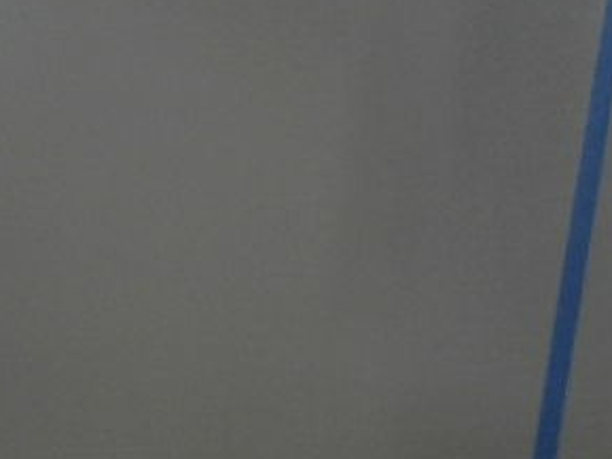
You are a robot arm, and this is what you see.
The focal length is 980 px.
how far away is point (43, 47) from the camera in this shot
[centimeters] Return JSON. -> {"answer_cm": 53.6}
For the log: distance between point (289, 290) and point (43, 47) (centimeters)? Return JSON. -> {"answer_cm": 19.4}
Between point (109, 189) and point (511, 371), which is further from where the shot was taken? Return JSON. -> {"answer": "point (109, 189)"}
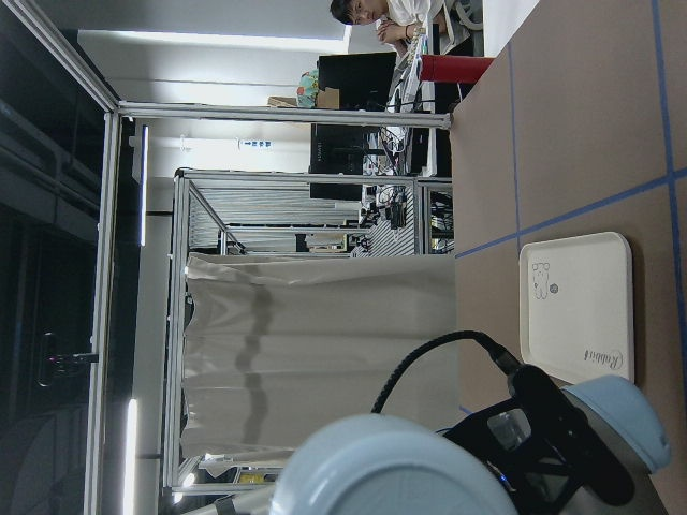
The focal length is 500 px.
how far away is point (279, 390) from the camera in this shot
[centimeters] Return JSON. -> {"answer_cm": 182.6}
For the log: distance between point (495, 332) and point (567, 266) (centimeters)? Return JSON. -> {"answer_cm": 33.3}
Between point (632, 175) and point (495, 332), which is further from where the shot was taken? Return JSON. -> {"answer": "point (495, 332)"}
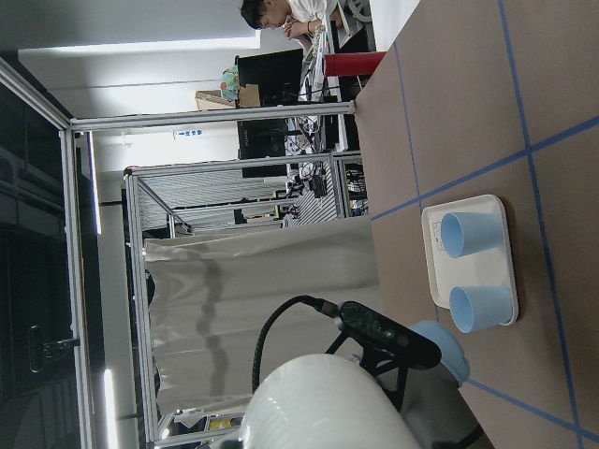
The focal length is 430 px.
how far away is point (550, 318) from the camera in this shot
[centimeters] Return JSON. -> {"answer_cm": 62.4}
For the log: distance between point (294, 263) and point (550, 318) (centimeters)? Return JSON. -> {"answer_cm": 136.5}
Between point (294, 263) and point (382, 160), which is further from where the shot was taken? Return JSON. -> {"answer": "point (294, 263)"}
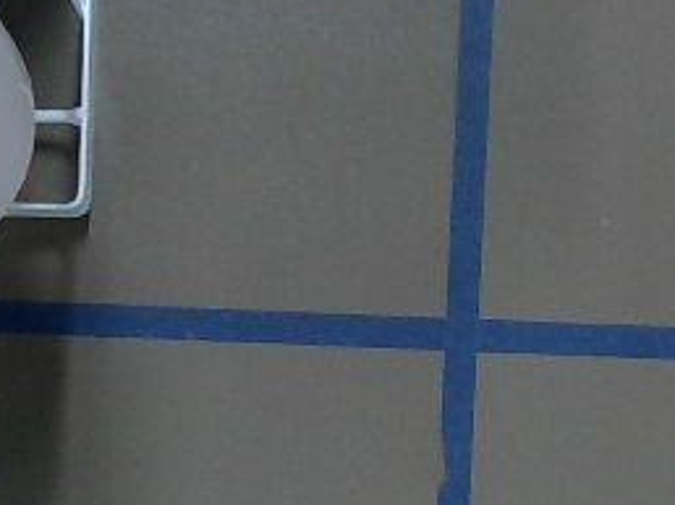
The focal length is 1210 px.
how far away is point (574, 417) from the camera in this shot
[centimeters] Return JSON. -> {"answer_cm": 36.5}
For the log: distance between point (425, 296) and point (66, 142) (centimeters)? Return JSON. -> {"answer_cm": 11.7}
